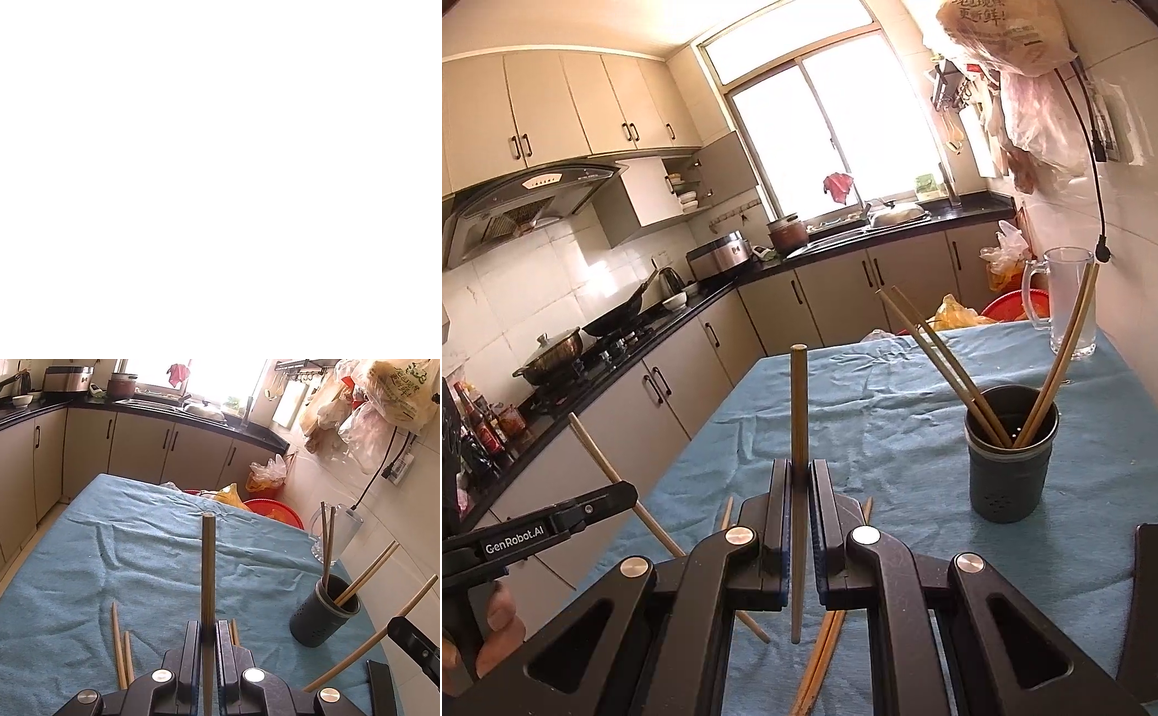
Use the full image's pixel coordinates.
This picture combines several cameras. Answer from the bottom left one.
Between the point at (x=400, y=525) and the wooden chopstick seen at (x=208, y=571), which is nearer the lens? The wooden chopstick seen at (x=208, y=571)
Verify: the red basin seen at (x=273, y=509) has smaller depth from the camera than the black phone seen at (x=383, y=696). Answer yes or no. No
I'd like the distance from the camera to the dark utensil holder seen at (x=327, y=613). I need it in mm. About 312 mm
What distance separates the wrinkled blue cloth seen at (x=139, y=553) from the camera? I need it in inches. About 15.3 in
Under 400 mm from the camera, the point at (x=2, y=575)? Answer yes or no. No
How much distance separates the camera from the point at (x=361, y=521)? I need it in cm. About 54.8 cm
